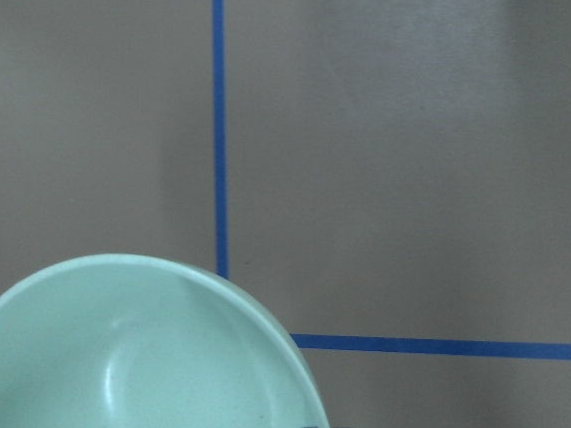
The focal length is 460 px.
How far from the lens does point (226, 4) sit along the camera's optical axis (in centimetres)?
36.1

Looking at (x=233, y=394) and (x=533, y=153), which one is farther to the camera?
(x=533, y=153)

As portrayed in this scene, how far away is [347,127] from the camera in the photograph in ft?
1.087

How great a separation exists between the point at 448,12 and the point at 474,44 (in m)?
0.029

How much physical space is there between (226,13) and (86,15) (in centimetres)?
13.1

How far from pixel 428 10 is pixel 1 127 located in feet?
1.224

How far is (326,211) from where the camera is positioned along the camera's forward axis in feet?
1.090

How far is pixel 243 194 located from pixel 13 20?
27.7 cm

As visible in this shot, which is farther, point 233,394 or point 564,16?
point 564,16

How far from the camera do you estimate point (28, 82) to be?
1.338ft

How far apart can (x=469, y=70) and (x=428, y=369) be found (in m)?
0.203

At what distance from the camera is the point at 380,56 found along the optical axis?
327 millimetres

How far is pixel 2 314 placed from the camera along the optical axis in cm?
17.5

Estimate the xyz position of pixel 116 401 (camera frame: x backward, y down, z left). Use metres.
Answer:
(-0.198, 0.080, 0.072)

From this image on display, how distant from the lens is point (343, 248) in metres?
0.328

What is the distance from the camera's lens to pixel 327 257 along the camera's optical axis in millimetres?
331

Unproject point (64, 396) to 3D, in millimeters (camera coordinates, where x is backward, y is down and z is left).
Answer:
(-193, 76, 92)

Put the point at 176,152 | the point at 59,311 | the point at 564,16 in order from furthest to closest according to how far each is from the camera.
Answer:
the point at 176,152 → the point at 564,16 → the point at 59,311

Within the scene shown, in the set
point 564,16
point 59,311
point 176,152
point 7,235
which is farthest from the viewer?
point 7,235

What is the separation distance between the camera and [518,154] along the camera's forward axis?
302mm

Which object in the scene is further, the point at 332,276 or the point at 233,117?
the point at 233,117

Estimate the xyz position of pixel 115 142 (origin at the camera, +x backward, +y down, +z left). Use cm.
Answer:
(-38.1, -6.0, 14.1)

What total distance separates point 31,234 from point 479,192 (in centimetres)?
36.2
